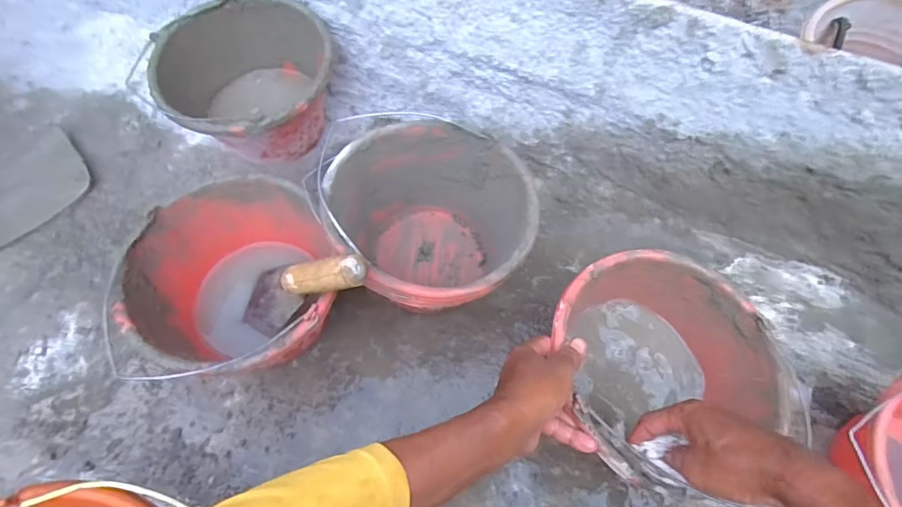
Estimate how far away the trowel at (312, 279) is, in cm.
55.7
